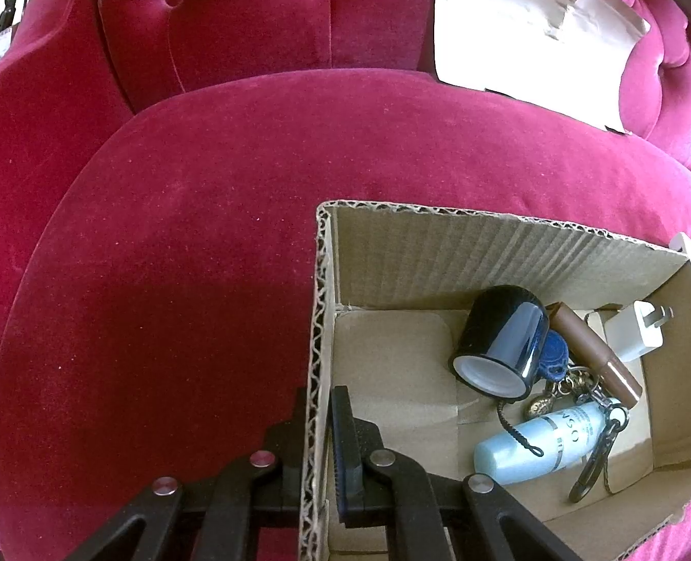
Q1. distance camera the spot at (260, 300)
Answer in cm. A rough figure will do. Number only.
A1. 16

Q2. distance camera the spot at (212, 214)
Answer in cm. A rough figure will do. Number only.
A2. 19

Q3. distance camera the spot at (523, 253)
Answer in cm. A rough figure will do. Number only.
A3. 11

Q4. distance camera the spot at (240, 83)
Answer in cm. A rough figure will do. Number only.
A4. 29

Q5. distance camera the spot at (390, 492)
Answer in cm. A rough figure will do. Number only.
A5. 6

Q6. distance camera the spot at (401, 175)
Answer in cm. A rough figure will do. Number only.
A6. 21

